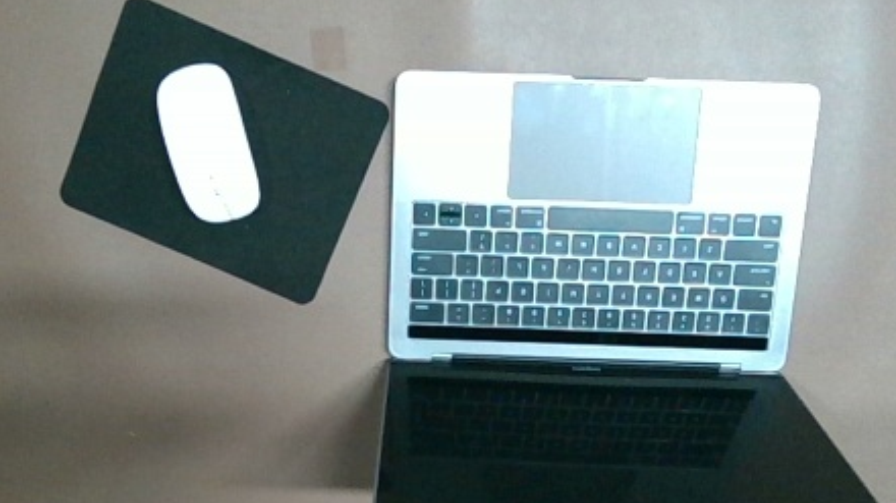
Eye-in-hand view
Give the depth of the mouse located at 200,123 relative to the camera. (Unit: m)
about 0.560 meters

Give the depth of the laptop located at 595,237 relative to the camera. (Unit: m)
about 0.584 meters

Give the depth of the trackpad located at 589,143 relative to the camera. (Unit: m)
about 0.570 meters

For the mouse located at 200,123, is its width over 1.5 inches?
yep

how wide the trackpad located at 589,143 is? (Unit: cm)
about 8.2 centimeters

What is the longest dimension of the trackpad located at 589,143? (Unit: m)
about 0.133 meters

